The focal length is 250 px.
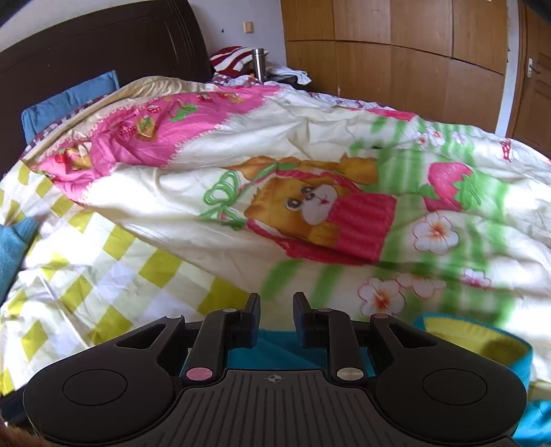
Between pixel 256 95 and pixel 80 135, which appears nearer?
pixel 80 135

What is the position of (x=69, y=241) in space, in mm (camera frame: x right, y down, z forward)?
(-363, 9, 342)

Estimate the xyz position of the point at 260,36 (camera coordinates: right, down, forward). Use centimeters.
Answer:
(-11.3, -139.0, 138.7)

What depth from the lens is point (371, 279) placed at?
0.247m

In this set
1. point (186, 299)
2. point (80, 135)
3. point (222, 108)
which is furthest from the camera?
point (222, 108)

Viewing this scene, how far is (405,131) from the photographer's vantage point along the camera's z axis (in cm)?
49.4

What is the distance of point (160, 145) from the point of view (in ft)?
1.952

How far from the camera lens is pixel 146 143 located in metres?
0.578

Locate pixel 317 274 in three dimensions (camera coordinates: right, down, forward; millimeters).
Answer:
(43, 40, 263)

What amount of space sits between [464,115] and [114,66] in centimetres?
199.4

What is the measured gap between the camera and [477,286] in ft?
0.708

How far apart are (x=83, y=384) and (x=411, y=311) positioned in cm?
25.8

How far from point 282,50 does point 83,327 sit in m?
2.134

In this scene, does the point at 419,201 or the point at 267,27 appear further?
the point at 267,27

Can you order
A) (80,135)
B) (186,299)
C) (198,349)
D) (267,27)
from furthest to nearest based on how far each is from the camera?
1. (267,27)
2. (80,135)
3. (186,299)
4. (198,349)

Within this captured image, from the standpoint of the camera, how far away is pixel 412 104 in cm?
144.6

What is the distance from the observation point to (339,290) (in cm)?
24.8

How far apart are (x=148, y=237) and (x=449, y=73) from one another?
188.5 centimetres

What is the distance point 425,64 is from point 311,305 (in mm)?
1812

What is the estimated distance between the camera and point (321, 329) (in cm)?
8.9

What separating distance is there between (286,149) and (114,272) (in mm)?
382

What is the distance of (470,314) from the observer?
0.657 feet

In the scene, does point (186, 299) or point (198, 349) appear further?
point (186, 299)
